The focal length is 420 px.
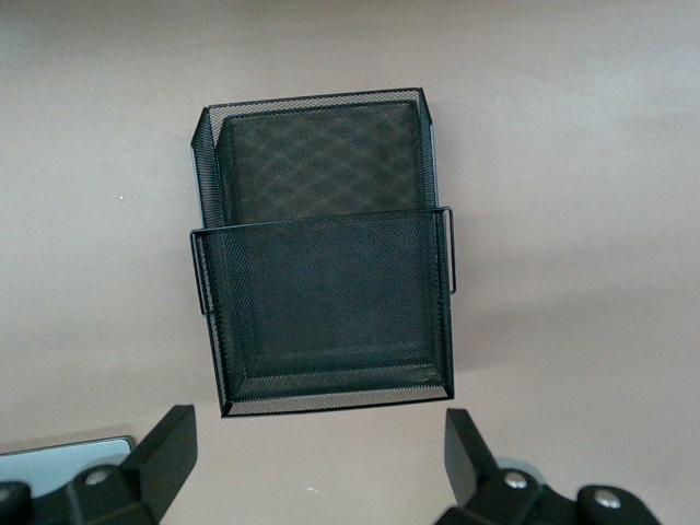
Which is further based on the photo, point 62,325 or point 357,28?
point 62,325

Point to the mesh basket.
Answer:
(324,263)

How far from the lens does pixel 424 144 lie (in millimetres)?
471

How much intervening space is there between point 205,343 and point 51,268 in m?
0.230

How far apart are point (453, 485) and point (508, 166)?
0.490 m

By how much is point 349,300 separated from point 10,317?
47.1cm

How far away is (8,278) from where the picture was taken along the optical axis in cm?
57.2

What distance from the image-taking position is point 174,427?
13.1 cm

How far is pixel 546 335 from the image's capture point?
58.5 centimetres

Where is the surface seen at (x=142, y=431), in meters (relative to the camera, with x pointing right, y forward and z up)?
(-0.304, 0.608, -0.242)

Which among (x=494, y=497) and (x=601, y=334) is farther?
(x=601, y=334)

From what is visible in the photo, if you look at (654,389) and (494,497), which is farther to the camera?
(654,389)

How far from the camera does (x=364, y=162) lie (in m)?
0.546

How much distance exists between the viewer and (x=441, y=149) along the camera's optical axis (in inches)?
21.47

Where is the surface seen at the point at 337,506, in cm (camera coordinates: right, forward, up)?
(-2.3, 62.8, -36.3)

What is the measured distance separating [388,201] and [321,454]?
0.375m

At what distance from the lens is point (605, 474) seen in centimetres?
62.0

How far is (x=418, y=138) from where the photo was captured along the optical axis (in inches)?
21.24
